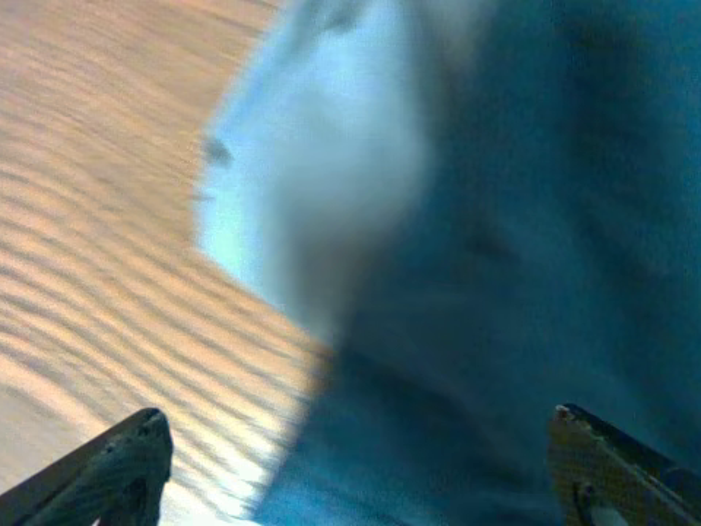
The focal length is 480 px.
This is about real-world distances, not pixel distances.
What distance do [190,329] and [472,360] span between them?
114 mm

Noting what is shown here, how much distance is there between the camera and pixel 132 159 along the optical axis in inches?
8.58

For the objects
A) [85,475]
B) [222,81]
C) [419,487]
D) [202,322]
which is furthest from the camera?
[222,81]

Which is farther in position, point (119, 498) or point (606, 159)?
point (606, 159)

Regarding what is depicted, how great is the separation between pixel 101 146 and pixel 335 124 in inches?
4.76

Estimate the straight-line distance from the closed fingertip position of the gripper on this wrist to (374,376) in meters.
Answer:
0.084

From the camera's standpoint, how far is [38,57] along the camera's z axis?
0.768ft

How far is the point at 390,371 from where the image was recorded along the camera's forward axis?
17.6 centimetres

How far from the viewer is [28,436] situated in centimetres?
19.4

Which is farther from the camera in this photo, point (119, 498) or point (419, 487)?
point (419, 487)

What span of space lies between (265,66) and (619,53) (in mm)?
142

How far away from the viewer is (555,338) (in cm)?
16.3

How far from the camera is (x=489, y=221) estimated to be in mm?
169

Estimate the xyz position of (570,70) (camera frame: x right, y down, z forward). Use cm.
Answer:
(8.3, -7.3, 17.7)

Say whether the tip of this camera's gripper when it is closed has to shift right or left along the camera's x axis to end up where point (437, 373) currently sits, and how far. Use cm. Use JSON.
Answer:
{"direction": "right", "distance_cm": 3.0}

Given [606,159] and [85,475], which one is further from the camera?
[606,159]

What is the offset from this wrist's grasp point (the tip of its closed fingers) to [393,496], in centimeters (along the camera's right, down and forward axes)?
(1.5, 5.0, 7.5)

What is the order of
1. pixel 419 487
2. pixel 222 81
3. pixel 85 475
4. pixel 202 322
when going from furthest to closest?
1. pixel 222 81
2. pixel 202 322
3. pixel 419 487
4. pixel 85 475

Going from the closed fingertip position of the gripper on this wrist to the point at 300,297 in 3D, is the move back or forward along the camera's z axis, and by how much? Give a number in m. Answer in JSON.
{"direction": "forward", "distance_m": 0.080}

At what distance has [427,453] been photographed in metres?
0.170

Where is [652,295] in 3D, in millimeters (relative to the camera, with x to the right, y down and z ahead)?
(105, 11, 161)

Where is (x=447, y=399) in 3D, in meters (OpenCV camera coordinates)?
(0.035, 0.049, 0.169)

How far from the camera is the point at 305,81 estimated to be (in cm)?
17.7

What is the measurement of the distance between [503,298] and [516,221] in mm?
28

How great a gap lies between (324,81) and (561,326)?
4.81 inches

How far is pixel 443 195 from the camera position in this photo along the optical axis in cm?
16.9

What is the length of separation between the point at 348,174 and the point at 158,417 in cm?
10.4
